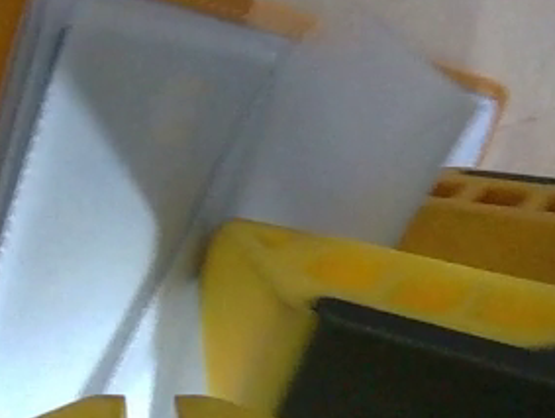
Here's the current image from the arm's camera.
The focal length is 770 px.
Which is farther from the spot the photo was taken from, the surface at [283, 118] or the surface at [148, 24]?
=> surface at [283, 118]
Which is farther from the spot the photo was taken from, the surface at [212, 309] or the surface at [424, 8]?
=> surface at [424, 8]
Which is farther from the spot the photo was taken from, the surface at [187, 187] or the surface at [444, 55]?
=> surface at [444, 55]
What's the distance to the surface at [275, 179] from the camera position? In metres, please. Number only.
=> 0.138
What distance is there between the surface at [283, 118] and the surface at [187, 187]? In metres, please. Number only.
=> 0.023
